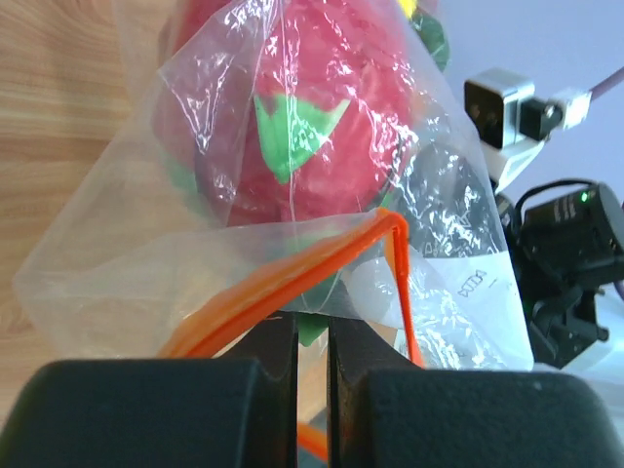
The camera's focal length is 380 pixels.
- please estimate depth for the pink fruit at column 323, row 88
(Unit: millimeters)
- Somewhere near 131 mm.
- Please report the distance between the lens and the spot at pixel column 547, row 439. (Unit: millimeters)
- That's 29 mm.
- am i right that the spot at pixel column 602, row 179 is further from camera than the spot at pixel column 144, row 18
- Yep.
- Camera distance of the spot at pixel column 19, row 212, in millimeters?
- 195 mm.
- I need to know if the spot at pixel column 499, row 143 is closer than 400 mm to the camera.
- Yep.
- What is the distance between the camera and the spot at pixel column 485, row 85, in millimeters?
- Close to 238 mm.
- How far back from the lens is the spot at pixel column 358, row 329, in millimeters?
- Estimated at 94 mm.
